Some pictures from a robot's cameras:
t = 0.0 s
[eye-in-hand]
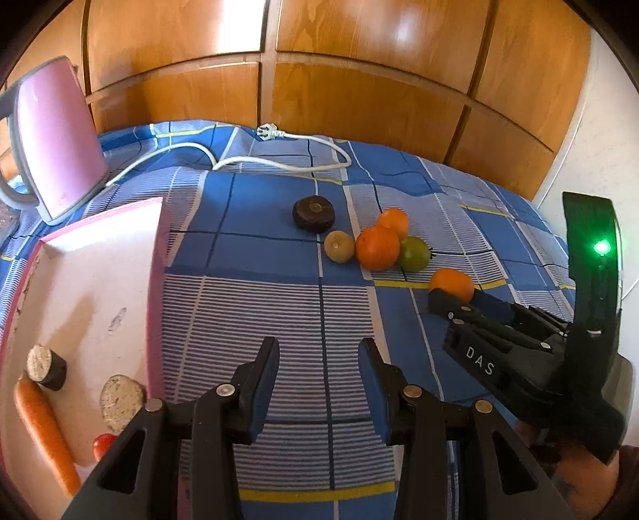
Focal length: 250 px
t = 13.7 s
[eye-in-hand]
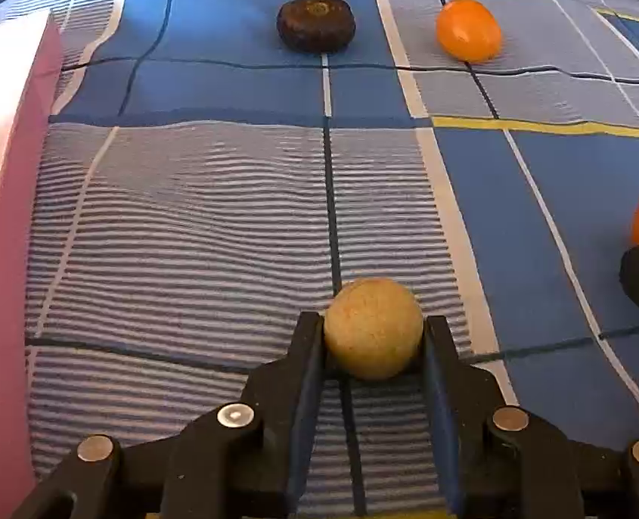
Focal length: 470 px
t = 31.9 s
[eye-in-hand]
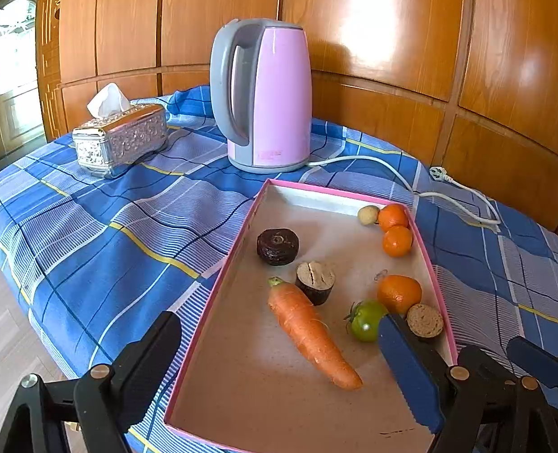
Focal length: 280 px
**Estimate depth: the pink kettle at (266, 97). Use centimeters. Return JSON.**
{"result_cm": 36.9}

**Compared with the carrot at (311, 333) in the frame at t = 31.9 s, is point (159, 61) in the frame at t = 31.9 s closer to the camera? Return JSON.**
{"result": false}

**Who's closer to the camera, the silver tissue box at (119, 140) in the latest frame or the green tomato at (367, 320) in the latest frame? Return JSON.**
{"result": "green tomato"}

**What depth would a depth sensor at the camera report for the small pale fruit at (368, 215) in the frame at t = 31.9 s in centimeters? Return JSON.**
{"result_cm": 32.6}

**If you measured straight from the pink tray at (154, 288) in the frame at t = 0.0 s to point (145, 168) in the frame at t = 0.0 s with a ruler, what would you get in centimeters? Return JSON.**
{"result_cm": 26.2}

